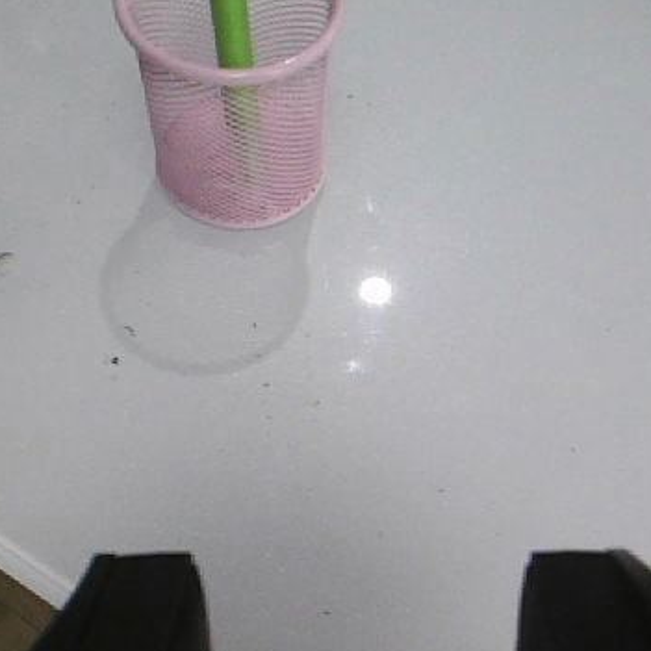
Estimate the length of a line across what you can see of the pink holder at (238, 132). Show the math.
True size ≈ 7.2 cm
Opposite edges: (145, 89), (325, 89)
Size in pixels = 325 - 145 = 180 px
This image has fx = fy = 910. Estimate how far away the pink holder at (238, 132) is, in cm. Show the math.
Distance = focal length × true size / size in pixels = 910 × 7.2 / 180 = 36.4 cm
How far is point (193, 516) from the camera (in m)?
0.361
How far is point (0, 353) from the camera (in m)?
0.389
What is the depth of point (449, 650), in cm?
34.4
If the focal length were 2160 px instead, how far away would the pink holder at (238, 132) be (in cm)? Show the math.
Distance = focal length × true size / size in pixels = 2160 × 7.2 / 180 = 86.4 cm
